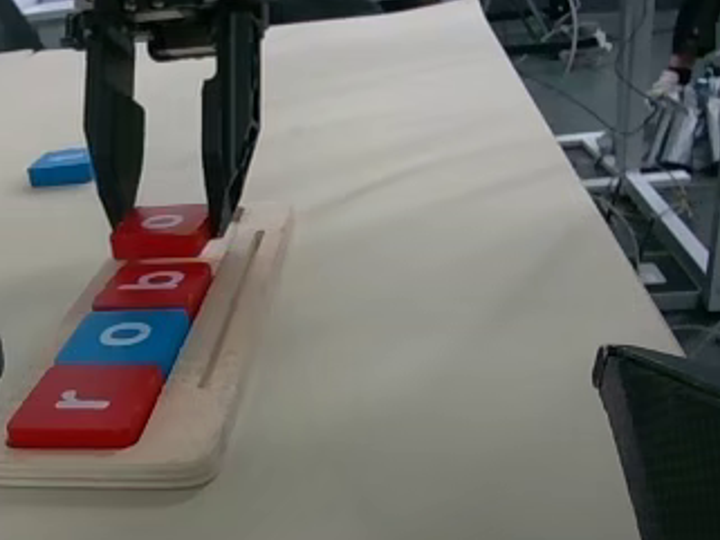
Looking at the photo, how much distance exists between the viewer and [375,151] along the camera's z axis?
1.365 feet

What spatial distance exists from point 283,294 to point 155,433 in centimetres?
9.0

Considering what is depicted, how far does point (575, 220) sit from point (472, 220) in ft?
0.116

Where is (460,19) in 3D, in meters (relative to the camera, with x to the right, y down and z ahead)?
(0.071, -0.183, 0.670)

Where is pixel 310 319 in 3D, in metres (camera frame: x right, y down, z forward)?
(-0.016, 0.015, 0.270)

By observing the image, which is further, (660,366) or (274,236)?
(274,236)

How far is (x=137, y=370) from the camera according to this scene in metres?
0.218

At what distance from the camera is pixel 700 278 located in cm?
157.4

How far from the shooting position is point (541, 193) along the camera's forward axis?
1.155 feet

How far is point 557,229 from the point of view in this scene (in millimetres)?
319

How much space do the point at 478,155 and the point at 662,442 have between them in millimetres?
316

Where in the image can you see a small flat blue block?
[61,171]

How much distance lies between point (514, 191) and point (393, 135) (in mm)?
96

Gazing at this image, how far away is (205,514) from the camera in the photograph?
185 mm

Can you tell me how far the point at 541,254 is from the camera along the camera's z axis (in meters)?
0.301

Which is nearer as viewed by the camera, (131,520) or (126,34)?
(131,520)

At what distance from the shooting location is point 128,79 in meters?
0.284
